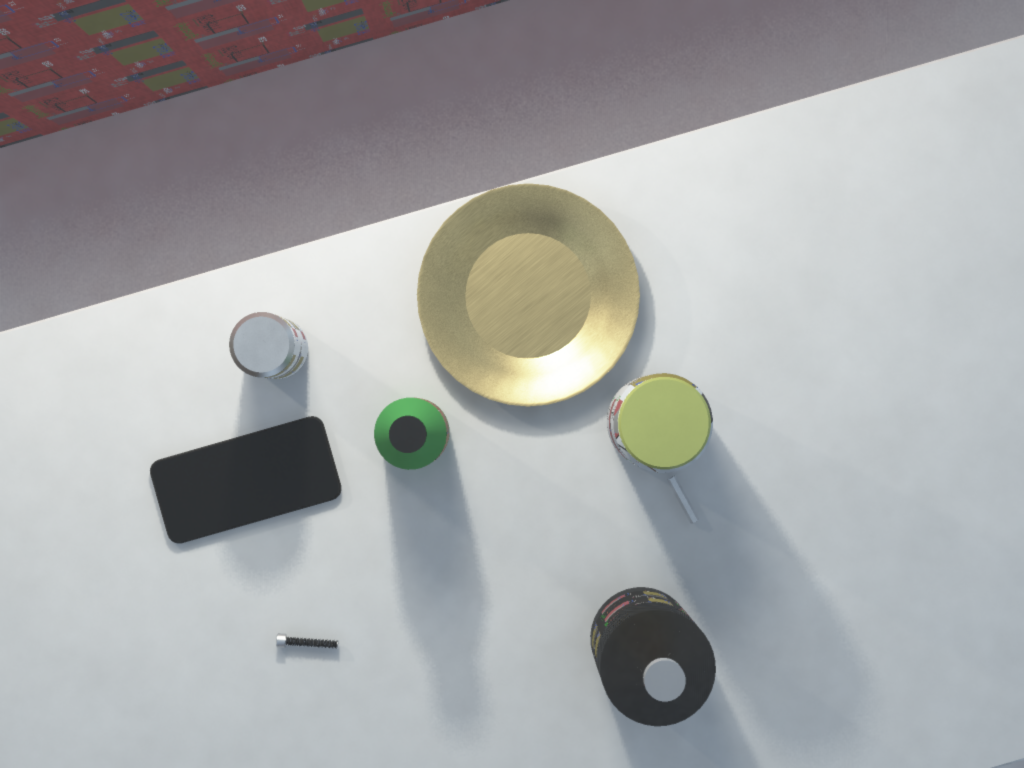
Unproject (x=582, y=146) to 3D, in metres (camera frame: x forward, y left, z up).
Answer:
(2.824, -0.085, 0.288)

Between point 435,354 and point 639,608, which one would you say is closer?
point 639,608

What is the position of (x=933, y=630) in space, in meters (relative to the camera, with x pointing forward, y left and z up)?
(2.008, -0.363, -0.212)

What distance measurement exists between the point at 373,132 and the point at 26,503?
94.6 centimetres

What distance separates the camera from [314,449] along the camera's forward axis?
2.001 meters

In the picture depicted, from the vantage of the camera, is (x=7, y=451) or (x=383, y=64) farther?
(x=383, y=64)

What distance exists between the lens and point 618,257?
1991mm

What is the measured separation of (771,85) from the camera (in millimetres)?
2825

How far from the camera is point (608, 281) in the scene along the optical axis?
6.559 ft

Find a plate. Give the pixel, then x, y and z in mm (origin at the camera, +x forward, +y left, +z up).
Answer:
(528,294), at (2006, -14, 77)

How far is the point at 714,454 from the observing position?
2.009 meters

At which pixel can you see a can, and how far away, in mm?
(268,346), 1876 mm

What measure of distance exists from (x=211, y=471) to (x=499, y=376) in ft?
0.854

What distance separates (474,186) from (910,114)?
901 mm

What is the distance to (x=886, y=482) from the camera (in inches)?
79.08

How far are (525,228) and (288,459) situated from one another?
28.4 centimetres

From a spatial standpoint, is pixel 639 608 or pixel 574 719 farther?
pixel 574 719

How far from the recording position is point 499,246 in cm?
200.6

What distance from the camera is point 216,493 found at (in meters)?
2.000
